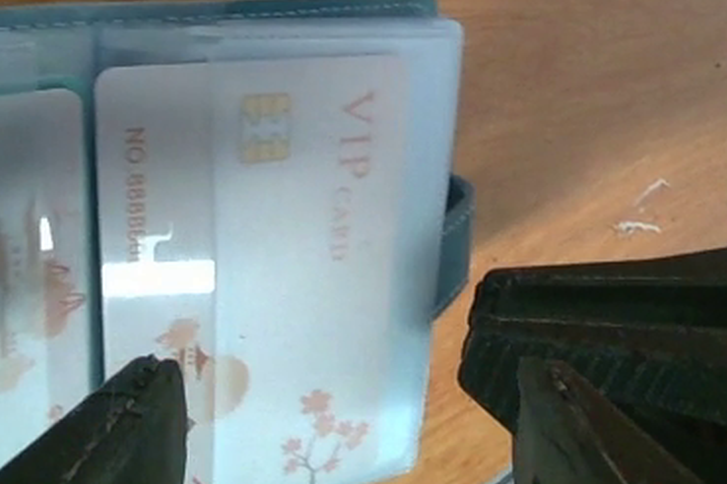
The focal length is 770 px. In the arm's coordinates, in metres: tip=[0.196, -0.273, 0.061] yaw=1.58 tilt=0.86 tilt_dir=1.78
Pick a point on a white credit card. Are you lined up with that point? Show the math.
White credit card: pixel (253, 174)
Going straight down, the gripper lands at: (166, 297)
Gap right in the picture ≈ 0.015 m
Gap up in the picture ≈ 0.017 m
Picture right, in the arm's axes = (cos(yaw), sin(yaw)) = (cos(1.58), sin(1.58)) = (-0.009, 1.000)
Picture up, in the arm's axes = (-sin(yaw), cos(yaw)) = (-1.000, -0.009)
Move = gap right × picture right + gap up × picture up = 0.015 × (-0.009, 1.000) + 0.017 × (-1.000, -0.009) = (-0.017, 0.015) m
Target = tip + move = (0.196, -0.273) + (-0.017, 0.015) = (0.179, -0.258) m
Distance to move = √((-0.017)² + 0.015²) = 0.023 m
Lined up (within 0.02 m)? 0.023 ≥ 0.02, so no
